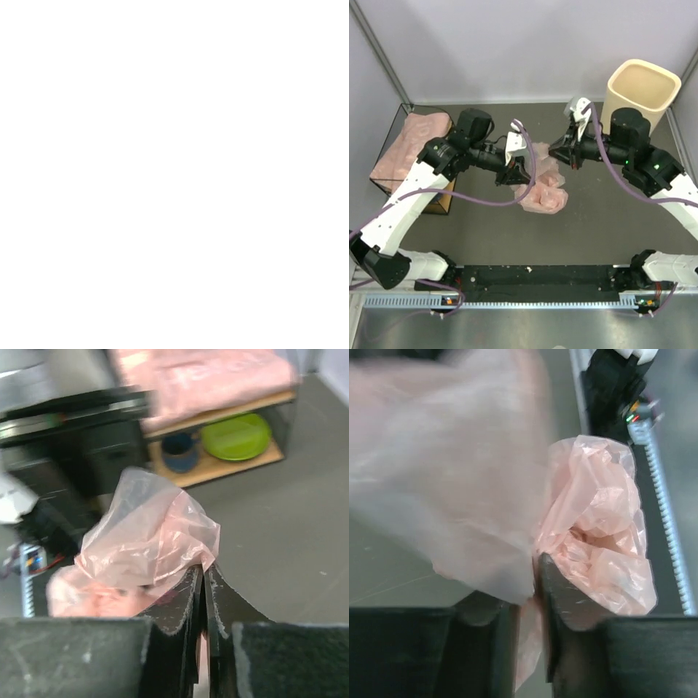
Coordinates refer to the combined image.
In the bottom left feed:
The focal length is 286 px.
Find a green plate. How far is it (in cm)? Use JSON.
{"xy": [237, 435], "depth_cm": 65.5}
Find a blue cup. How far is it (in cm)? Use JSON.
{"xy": [179, 451], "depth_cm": 61.2}
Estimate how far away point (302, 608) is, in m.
0.486
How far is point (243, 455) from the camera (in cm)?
62.1
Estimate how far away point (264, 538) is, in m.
0.558
